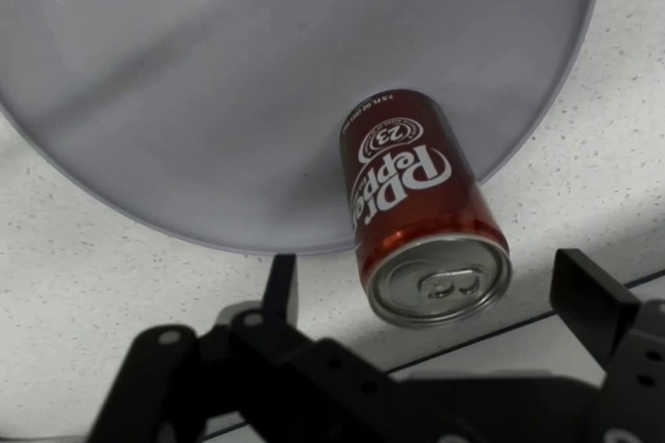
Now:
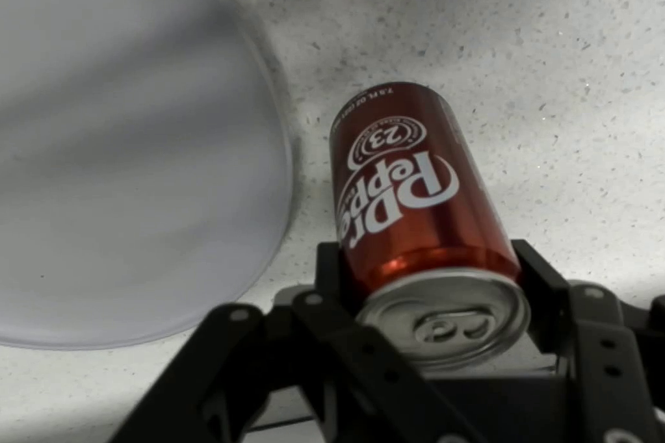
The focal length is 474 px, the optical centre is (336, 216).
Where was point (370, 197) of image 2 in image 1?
moved
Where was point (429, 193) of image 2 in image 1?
moved
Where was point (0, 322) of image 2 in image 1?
[266, 233]
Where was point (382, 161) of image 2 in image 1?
moved
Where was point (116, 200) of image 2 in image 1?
[389, 59]
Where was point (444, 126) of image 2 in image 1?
moved
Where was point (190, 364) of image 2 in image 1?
on the gripper
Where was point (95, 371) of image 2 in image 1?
[340, 286]
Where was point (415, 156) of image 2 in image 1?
moved
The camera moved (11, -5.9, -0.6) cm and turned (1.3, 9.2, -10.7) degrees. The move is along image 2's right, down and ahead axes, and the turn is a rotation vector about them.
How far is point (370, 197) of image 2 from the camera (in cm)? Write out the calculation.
Same point in image 1: it moved, so can't triangulate
Estimated depth ~ 15.1 cm
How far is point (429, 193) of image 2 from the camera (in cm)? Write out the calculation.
Same point in image 1: it moved, so can't triangulate
Estimated depth ~ 14.3 cm
